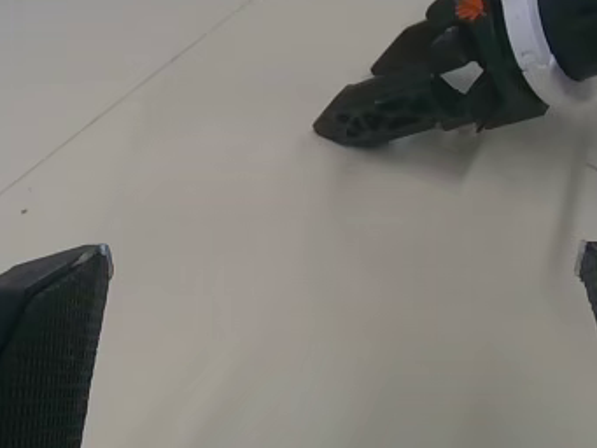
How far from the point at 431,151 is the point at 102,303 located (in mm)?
222

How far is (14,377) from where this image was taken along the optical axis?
0.229 feet

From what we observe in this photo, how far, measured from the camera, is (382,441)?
0.654 ft

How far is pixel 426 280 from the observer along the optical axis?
9.68 inches

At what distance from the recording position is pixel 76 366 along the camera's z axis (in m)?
0.09

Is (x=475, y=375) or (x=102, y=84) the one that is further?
(x=102, y=84)

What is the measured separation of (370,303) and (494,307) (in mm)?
42

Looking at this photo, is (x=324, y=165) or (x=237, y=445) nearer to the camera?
(x=237, y=445)

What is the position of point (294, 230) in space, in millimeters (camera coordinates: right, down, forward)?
(-1, 2, 272)

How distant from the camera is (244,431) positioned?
20.7cm

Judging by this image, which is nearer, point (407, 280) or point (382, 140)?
point (407, 280)

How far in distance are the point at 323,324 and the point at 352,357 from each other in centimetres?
1.7

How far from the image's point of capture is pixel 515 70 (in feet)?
0.83

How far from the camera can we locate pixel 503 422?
20.0cm

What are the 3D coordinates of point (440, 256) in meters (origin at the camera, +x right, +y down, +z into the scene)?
(0.052, 0.012, 0.254)

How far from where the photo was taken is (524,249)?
25.3 cm

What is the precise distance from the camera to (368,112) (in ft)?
0.95

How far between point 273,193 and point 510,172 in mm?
99

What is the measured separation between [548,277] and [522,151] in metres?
0.07

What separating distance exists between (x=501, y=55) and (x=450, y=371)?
11.7 cm

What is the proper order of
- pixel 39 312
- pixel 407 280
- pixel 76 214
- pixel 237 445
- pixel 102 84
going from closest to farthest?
pixel 39 312 < pixel 237 445 < pixel 407 280 < pixel 76 214 < pixel 102 84

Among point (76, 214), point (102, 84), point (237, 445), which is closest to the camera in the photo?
point (237, 445)

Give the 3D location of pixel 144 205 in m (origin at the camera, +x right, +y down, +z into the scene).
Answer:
(-0.066, -0.008, 0.294)
